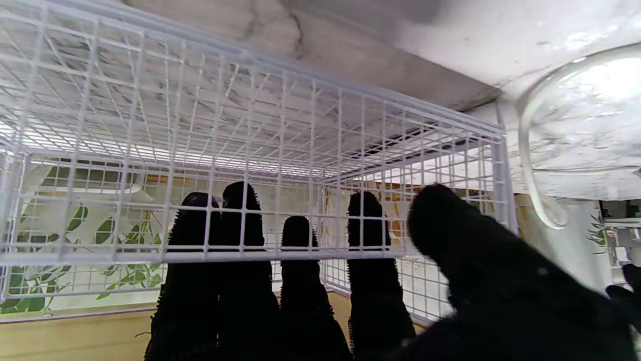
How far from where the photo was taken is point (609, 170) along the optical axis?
0.409 m

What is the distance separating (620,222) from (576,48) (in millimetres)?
2601

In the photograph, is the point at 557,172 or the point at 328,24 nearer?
the point at 328,24

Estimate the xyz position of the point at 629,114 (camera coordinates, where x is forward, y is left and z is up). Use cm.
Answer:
(21.5, -25.5, 5.5)

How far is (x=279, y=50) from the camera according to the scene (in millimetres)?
147

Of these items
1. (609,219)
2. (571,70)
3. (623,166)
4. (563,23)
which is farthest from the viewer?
(609,219)

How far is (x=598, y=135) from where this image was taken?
0.865 ft

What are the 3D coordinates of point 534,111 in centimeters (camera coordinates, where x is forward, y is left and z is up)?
(19.7, -16.1, 5.2)

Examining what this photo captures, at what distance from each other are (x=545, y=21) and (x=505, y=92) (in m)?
0.071

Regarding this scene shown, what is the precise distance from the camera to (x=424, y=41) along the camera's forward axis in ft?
0.444

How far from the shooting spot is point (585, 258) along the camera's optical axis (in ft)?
3.563

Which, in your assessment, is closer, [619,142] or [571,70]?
[571,70]

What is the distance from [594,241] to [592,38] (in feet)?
4.686

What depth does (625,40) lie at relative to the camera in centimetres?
13.1

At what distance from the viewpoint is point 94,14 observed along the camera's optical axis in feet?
0.278

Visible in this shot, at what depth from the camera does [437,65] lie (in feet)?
0.514

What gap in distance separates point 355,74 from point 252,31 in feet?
0.215

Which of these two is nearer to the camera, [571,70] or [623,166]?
[571,70]

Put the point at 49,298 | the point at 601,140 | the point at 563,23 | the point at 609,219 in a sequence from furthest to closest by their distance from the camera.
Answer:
the point at 609,219 → the point at 49,298 → the point at 601,140 → the point at 563,23

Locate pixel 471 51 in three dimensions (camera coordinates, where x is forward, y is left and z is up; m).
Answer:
(0.143, -0.084, 0.069)

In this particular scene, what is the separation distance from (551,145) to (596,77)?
0.161 m

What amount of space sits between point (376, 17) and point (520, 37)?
74 millimetres

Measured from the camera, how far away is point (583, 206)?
3.709ft
